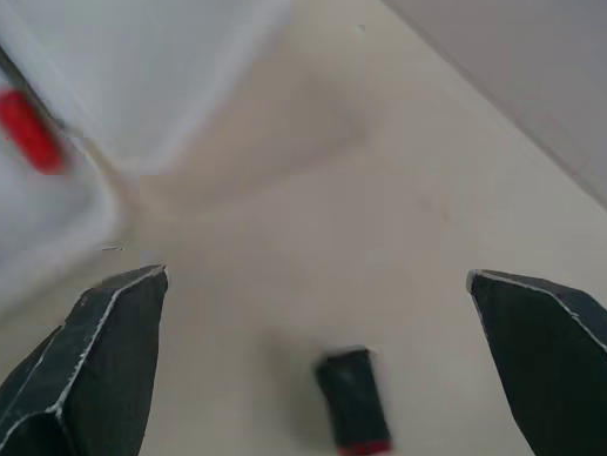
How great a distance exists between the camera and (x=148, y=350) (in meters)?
0.09

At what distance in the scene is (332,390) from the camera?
139 mm

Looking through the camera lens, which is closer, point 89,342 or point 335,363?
point 89,342

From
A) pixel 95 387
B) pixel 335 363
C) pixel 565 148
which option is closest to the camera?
pixel 95 387

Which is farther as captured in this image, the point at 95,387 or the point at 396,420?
the point at 396,420

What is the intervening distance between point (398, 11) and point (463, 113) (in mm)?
57

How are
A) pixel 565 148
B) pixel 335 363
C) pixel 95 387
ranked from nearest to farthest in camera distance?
1. pixel 95 387
2. pixel 335 363
3. pixel 565 148

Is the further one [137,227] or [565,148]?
[565,148]

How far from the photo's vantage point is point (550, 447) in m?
0.08

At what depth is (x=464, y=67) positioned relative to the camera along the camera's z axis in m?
0.20

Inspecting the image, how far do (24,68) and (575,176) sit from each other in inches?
8.52

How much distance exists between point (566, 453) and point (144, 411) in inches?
2.76

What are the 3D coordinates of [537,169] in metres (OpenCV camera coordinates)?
(0.094, -0.024, 0.191)

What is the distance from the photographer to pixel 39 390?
0.06 meters

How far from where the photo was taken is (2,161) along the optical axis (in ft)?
0.51

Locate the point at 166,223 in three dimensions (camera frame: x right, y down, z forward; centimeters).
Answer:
(-4.7, -0.1, 15.7)

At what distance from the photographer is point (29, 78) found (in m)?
0.16

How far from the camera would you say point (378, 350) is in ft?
0.49

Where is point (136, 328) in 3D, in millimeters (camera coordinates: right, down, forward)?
(-29, 17, 79)

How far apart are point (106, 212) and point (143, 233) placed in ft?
0.05

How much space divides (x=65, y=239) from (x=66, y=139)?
3.7cm

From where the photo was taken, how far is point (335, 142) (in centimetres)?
17.9

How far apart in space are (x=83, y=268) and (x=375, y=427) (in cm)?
10.3
